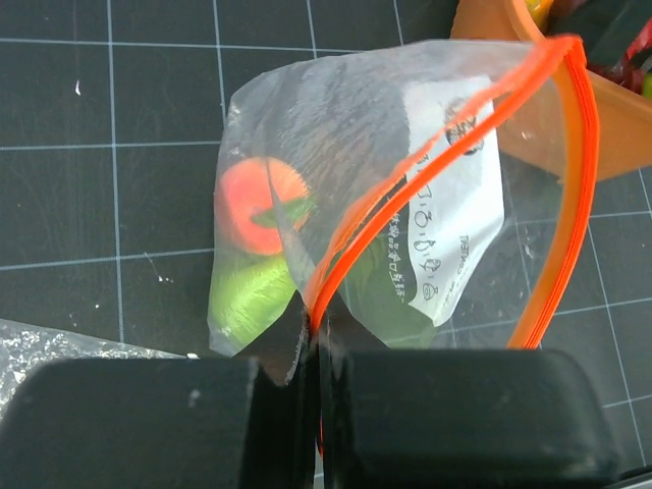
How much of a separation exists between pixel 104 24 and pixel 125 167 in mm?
152

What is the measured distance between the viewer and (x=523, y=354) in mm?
35

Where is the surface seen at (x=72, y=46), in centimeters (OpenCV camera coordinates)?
(-24.6, -19.4, 38.2)

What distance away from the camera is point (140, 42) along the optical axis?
39.8cm

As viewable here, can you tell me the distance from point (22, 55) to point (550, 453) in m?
0.49

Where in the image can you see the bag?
[357,163]

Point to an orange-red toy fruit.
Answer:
[255,204]

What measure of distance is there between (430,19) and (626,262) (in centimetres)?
38.5

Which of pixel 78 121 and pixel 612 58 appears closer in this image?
pixel 612 58

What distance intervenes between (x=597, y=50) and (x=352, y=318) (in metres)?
0.25

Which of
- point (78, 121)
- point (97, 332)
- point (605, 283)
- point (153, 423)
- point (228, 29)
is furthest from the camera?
point (605, 283)

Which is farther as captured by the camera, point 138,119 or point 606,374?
point 606,374

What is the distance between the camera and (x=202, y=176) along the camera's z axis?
388mm

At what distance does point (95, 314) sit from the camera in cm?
34.3

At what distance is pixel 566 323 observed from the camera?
453 millimetres

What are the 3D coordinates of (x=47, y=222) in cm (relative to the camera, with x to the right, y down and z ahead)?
(-24.6, -2.1, 34.8)

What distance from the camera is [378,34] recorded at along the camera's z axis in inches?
18.37

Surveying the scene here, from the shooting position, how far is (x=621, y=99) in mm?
307

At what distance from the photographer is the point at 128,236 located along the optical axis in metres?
0.36
